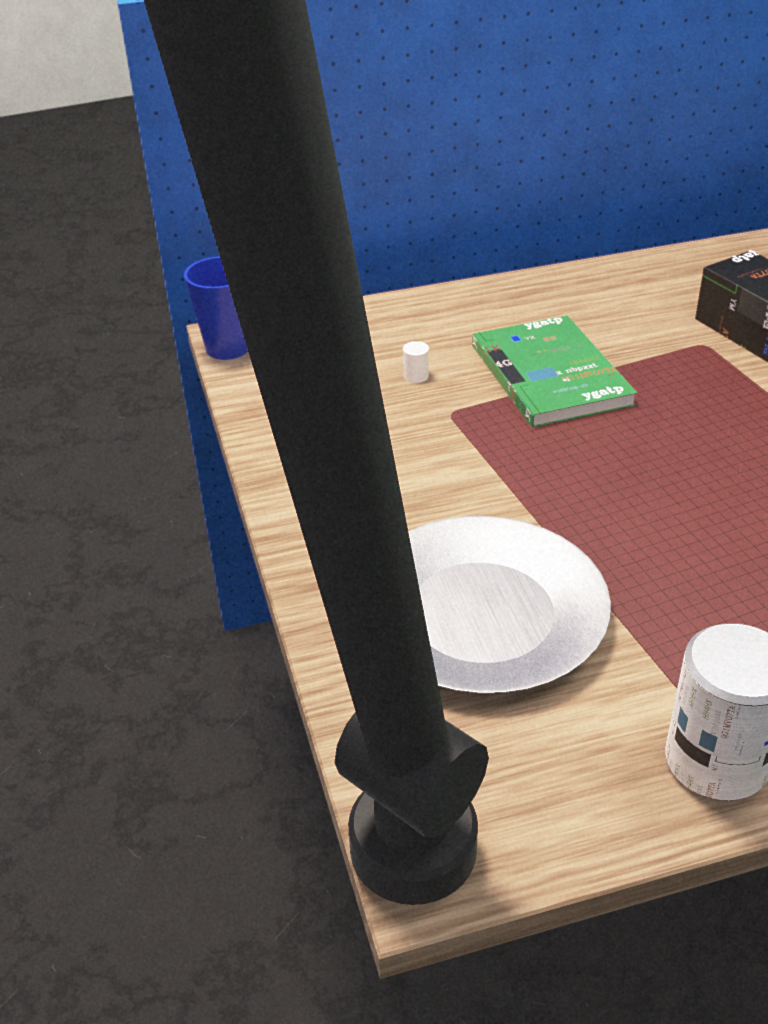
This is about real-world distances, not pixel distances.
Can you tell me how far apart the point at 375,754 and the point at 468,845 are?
11.7cm

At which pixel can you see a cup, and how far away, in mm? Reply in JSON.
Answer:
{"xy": [215, 309], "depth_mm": 1222}

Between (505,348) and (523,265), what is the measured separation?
34.4cm

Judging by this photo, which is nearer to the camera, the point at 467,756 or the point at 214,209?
the point at 214,209

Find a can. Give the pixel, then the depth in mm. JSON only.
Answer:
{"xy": [722, 714], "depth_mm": 739}

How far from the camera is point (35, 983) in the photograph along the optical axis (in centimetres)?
135.5

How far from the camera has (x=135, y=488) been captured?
6.888ft

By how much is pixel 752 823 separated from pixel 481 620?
0.869 ft

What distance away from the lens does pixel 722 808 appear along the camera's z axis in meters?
0.791

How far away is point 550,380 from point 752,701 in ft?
1.753

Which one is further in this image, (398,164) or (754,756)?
(398,164)

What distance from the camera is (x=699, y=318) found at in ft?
4.276

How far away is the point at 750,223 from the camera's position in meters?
1.605

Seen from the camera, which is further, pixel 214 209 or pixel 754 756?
pixel 754 756

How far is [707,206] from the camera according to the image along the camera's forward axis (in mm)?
1566

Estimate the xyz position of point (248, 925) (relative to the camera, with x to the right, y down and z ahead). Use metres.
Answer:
(-0.170, 0.518, 1.406)

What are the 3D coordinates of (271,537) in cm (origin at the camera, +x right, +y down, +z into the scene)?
(-10.3, 2.3, 103.2)

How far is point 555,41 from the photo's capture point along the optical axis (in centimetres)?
135.9

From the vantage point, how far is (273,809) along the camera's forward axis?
5.048 feet
